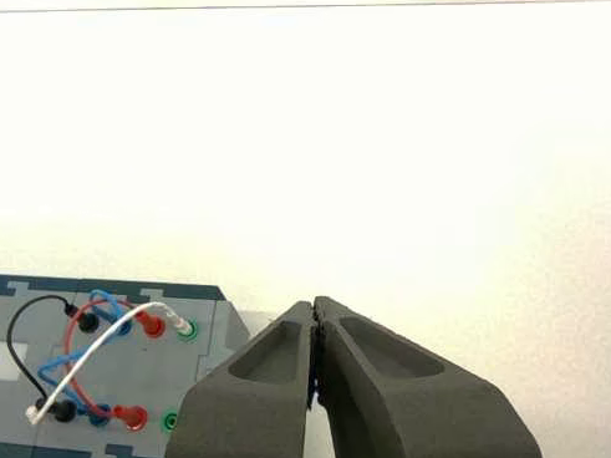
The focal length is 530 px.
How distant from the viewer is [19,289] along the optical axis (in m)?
0.36

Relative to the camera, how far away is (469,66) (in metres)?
0.44

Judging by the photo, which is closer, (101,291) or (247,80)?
(101,291)

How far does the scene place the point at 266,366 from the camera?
95 millimetres

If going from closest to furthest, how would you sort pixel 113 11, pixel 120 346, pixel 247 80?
pixel 120 346 < pixel 247 80 < pixel 113 11

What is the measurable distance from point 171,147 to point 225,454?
1.224 ft

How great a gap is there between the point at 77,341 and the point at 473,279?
264 millimetres

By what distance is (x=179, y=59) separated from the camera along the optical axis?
46.1 centimetres

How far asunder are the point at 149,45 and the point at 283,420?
46.3 cm

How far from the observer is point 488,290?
35.2 cm

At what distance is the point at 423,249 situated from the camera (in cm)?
36.7

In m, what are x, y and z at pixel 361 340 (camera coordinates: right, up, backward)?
(0.011, -0.023, -0.111)

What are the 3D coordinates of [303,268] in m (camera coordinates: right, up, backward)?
(-0.002, -0.027, -0.365)

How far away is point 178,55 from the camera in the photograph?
463 millimetres

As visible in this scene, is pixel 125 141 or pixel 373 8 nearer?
pixel 125 141

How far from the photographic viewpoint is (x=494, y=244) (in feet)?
1.20

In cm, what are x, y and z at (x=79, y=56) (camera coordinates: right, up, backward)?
(-20.8, 15.8, -47.3)

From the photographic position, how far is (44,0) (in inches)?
20.02

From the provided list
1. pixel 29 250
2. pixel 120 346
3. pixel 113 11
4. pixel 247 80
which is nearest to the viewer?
pixel 120 346

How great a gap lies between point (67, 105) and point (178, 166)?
0.417 ft

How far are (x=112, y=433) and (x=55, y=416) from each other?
38 millimetres

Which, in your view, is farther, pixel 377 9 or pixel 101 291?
pixel 377 9

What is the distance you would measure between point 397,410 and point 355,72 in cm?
39.7
